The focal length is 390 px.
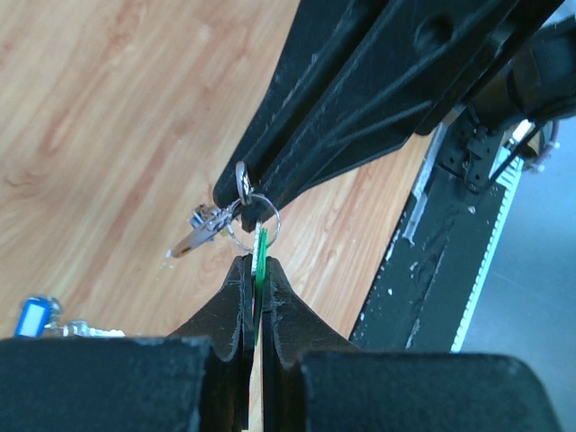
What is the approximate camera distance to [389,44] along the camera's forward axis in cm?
10.5

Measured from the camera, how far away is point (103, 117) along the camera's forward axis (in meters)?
0.37

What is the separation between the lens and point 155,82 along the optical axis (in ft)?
1.29

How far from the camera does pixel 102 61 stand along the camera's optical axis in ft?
1.24

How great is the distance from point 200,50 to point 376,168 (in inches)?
9.33

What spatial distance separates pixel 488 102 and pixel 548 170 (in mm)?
148

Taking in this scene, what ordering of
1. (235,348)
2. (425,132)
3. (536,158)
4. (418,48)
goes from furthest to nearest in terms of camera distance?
(536,158) > (425,132) > (418,48) > (235,348)

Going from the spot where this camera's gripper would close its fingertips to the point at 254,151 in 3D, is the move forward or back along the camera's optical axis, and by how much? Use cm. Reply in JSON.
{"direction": "back", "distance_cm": 2.6}

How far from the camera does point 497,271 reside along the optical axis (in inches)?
19.33

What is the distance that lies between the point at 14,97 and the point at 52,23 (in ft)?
0.28

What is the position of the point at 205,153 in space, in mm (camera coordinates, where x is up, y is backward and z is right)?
(65, -400, -86)

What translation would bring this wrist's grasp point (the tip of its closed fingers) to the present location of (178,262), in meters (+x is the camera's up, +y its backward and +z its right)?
(-0.027, -0.228, -0.096)

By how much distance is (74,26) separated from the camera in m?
0.37

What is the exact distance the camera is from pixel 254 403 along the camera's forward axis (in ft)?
0.26

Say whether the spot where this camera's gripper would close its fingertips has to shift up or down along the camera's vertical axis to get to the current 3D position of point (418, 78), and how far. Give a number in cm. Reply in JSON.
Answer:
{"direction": "up", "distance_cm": 6.5}

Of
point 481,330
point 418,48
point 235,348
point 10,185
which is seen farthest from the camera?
point 481,330

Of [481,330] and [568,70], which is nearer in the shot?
[568,70]

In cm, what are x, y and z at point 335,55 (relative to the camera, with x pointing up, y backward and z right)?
(4.6, -11.2, 1.3)

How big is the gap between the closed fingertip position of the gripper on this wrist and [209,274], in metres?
0.25

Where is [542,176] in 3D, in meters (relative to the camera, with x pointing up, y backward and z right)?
(0.052, -0.535, 0.334)

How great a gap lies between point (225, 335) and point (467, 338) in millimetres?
463

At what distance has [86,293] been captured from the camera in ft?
1.14

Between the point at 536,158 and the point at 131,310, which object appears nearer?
the point at 131,310

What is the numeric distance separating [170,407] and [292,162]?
0.315 feet

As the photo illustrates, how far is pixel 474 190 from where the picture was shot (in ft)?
1.61

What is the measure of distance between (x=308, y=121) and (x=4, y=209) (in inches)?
13.51
